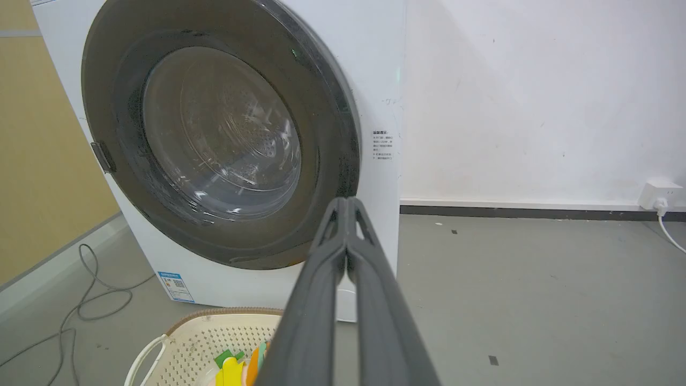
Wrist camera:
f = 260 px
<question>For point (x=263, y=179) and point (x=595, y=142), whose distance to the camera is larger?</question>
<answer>Point (x=595, y=142).</answer>
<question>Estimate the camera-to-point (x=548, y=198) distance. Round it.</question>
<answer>Approx. 0.93 m.</answer>
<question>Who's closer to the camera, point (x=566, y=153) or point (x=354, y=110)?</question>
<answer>Point (x=354, y=110).</answer>
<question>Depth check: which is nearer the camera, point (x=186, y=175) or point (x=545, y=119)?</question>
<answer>Point (x=186, y=175).</answer>
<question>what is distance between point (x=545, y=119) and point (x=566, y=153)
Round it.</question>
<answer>Approx. 0.14 m.</answer>
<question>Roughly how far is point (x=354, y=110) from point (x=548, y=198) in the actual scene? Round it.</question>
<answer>Approx. 0.93 m.</answer>
